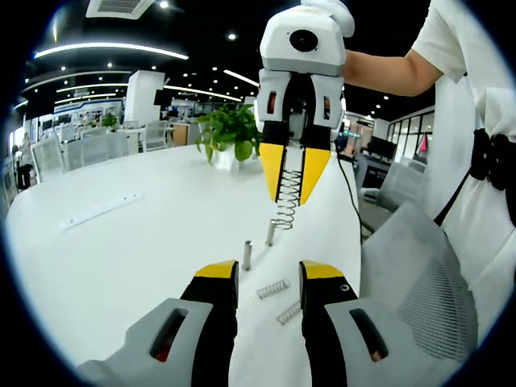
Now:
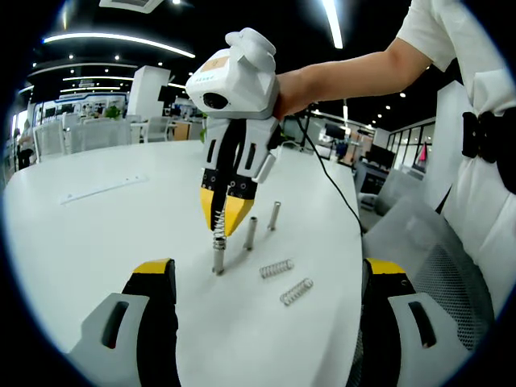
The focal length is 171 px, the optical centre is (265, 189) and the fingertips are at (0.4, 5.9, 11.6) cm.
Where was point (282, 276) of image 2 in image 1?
[279, 295]
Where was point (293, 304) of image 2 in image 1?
[288, 323]
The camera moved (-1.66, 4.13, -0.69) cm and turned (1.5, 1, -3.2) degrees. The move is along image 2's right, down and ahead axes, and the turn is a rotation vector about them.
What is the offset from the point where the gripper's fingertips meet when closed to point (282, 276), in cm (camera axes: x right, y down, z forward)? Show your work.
In image 1: (279, 295)
Lens distortion: too large to triangulate
Estimated depth ≈ 22.5 cm
Right of the camera ≈ 2.5 cm
Down from the camera ≈ 12.6 cm
Offset = (right, down, depth) - fingertips = (2.5, 12.6, 22.5) - (0.4, 5.9, 11.6) = (2.1, 6.7, 10.9) cm
If I closed now, would that point be between the fingertips? no
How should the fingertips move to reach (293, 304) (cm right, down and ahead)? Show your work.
In image 1: (288, 323)
Lens distortion: too large to triangulate
Estimated depth ≈ 17.8 cm
Right of the camera ≈ 3.5 cm
Down from the camera ≈ 14.6 cm
Offset = (right, down, depth) - fingertips = (3.5, 14.6, 17.8) - (0.4, 5.9, 11.6) = (3.1, 8.7, 6.2) cm
If I closed now, would that point be between the fingertips? no
